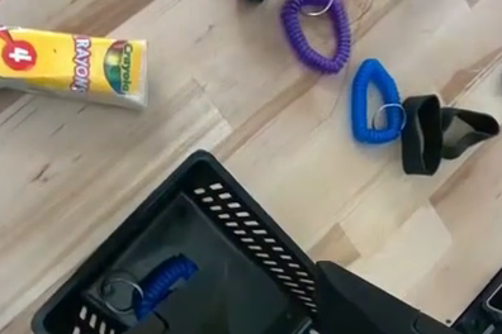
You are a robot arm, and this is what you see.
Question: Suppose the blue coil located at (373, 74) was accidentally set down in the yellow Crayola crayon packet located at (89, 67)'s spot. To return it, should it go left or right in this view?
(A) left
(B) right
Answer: (B)

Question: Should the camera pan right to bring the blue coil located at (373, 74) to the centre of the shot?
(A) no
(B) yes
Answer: (B)

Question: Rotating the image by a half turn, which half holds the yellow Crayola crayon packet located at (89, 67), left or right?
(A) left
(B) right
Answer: (B)

